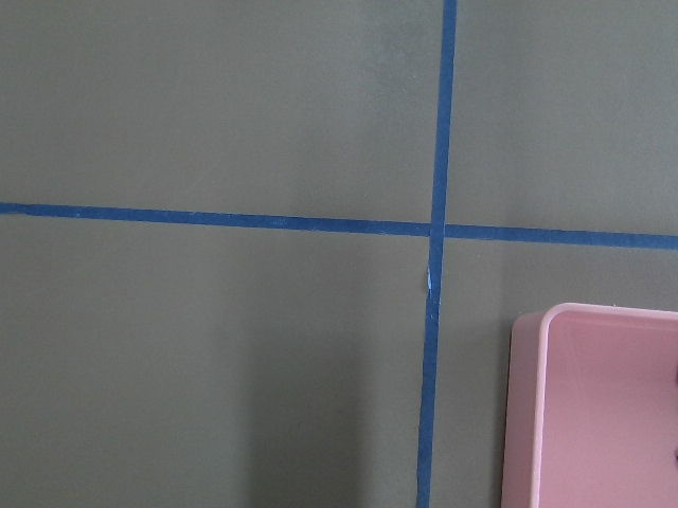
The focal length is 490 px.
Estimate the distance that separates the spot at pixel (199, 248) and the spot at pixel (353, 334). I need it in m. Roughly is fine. 0.14 m
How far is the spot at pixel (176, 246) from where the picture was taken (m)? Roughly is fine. 0.39 m
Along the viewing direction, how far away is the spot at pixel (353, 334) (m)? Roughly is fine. 0.37 m
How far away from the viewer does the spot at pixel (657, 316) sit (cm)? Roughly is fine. 25 cm
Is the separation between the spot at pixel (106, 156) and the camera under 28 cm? no
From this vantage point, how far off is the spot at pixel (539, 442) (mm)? 253 mm
